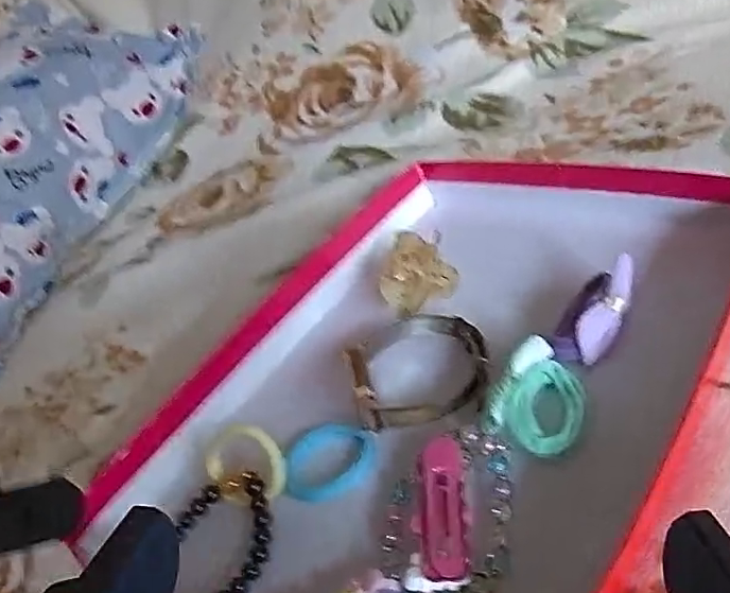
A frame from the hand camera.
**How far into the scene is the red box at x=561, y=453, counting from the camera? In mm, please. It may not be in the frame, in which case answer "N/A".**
210 mm

